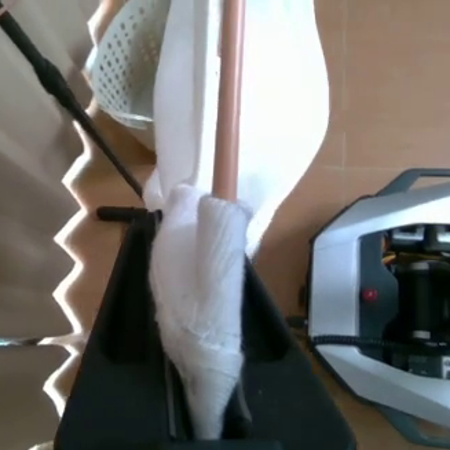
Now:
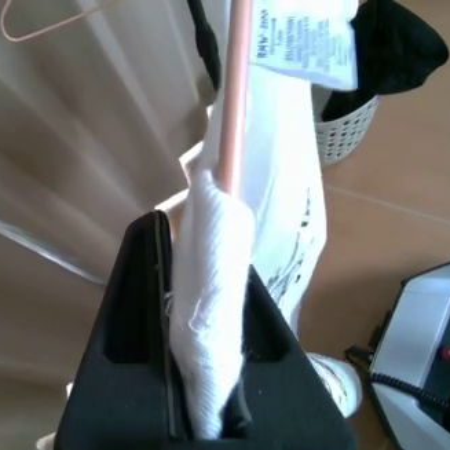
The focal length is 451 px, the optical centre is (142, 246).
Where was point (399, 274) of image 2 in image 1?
[303, 231]
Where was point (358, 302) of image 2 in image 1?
[275, 267]
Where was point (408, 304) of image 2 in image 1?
[321, 261]
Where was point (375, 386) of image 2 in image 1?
[318, 348]
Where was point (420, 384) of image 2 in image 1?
[355, 332]
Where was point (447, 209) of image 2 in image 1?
[323, 156]
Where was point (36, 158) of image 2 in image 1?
out of view
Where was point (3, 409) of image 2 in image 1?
out of view
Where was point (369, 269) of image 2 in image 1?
[274, 233]
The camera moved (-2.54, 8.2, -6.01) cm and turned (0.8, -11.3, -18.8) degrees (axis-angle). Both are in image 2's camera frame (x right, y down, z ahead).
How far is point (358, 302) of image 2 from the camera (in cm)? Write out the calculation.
In image 1: (275, 267)
Lens distortion: small
Without the rotation = (275, 267) rotated by (-0.8, 11.3, 18.8) degrees = (361, 336)
Shift in y = 336 - 302 = 34 px
Pixels from centre = 336 - 246 = 90 px
Depth = (focal length * move down - pixels from centre * move ahead) / shift = (451 * 8.2 - 90 * (-6.01)) / 34 = (3698.2 - (-540.9)) / 34 = 4239.1 / 34 = 124.7 cm
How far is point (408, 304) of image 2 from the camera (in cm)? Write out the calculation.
In image 1: (321, 261)
Lens distortion: small
Without the rotation = (321, 261) rotated by (-0.8, 11.3, 18.8) degrees = (415, 348)
Shift in y = 348 - 304 = 44 px
Pixels from centre = 348 - 246 = 102 px
Depth = (focal length * move down - pixels from centre * move ahead) / shift = (451 * 8.2 - 102 * (-6.01)) / 44 = (3698.2 - (-613.02)) / 44 = 4311.22 / 44 = 98.0 cm
